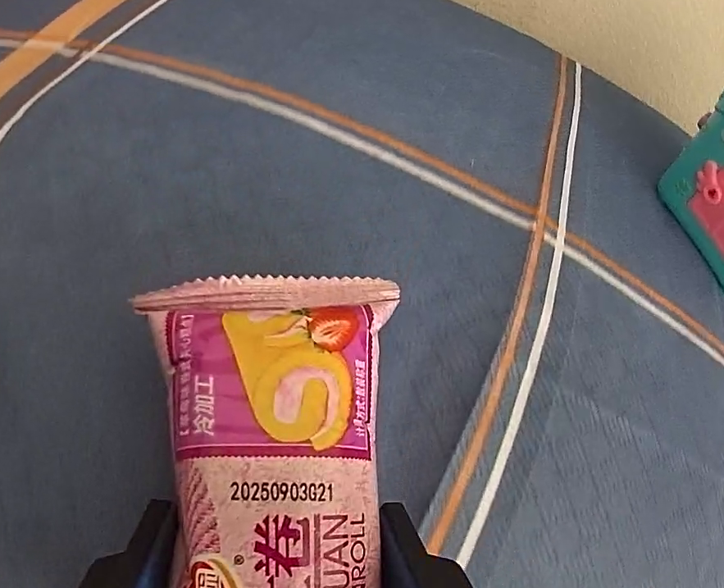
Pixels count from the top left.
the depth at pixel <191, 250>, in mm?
141 mm
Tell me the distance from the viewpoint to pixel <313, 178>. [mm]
163 mm
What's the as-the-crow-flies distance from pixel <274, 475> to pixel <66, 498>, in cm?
6.3 cm
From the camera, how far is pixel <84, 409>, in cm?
11.4 cm
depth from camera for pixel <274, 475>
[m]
0.085 m
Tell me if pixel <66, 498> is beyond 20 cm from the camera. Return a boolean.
false
